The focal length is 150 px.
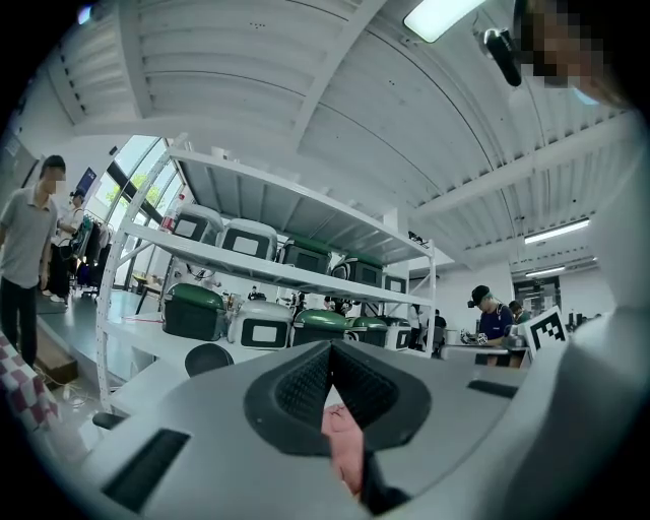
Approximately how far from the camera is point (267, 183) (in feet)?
2.199

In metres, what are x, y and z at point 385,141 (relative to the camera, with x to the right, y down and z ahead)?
(0.580, -1.177, 1.229)

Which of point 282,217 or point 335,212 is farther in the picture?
point 282,217

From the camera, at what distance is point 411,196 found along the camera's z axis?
1838 mm

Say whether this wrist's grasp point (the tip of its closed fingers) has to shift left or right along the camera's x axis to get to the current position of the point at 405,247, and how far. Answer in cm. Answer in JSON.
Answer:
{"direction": "right", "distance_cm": 60.6}

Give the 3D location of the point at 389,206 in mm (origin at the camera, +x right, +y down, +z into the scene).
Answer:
(804, -695, 1816)

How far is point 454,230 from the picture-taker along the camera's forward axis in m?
2.235

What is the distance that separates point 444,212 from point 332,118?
1.998m

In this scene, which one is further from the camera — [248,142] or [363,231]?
[248,142]

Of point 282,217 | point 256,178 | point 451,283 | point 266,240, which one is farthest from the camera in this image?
point 451,283

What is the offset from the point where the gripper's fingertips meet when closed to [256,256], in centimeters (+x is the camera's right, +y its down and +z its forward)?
(-36.5, -7.6, 62.9)

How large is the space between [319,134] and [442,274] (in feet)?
15.048

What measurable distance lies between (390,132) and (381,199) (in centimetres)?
76.5

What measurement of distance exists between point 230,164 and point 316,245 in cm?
62.1

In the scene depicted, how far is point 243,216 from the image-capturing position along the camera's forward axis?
42.75 inches

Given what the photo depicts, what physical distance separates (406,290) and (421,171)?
1367 millimetres

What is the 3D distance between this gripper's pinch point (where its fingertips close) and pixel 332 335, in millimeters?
690

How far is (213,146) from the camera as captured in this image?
3.881ft

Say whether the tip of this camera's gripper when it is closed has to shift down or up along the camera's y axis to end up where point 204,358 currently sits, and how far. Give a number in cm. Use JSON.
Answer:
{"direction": "down", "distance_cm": 21.7}

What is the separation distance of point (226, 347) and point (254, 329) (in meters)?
0.157

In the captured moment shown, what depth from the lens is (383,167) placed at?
1530 millimetres

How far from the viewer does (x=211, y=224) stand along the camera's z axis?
65.4 cm

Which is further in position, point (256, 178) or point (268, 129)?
point (268, 129)

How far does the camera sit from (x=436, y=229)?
225.8 cm

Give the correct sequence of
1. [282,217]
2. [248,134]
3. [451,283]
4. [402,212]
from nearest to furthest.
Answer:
[282,217] < [248,134] < [402,212] < [451,283]

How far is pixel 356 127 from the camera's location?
3.791 ft

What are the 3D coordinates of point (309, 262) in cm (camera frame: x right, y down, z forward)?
(-9.6, 0.9, 84.8)
